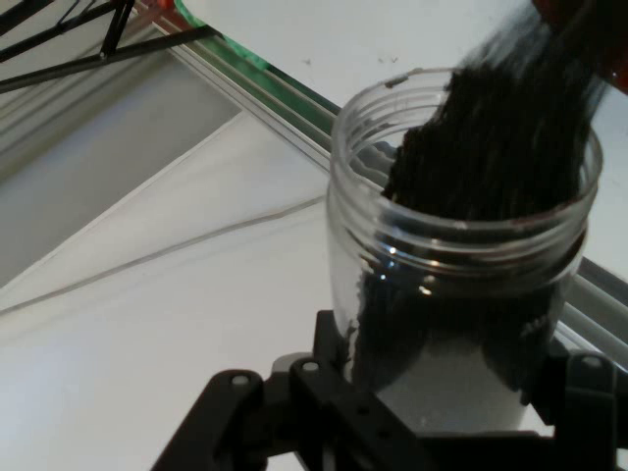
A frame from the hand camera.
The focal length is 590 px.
farther from viewpoint the surface at column 113, row 136 vs the surface at column 270, row 56: surface at column 113, row 136
less depth (the surface at column 109, row 250 vs the surface at column 286, row 335): surface at column 286, row 335
farther from viewpoint the surface at column 126, row 454 vs the surface at column 355, row 78: surface at column 126, row 454
viewer distance to the surface at column 342, row 60 (cm): 53
the surface at column 126, row 454 / the surface at column 342, row 60 distance (cm): 49
Euclidean distance the surface at column 355, row 78 to the surface at column 113, row 136 (cm): 64
